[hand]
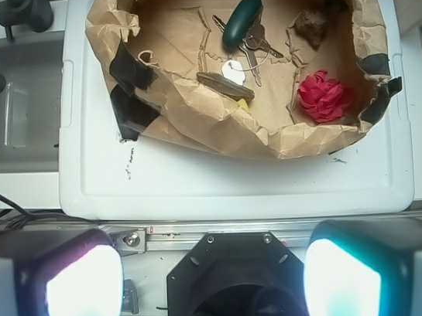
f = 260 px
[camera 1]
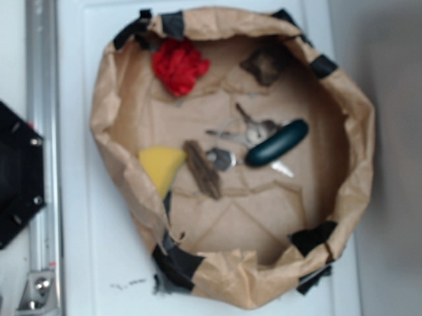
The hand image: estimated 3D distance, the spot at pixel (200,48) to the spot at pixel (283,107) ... 12 centimeters.
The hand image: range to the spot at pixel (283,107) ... 29 centimeters.
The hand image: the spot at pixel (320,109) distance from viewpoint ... 27 centimeters.
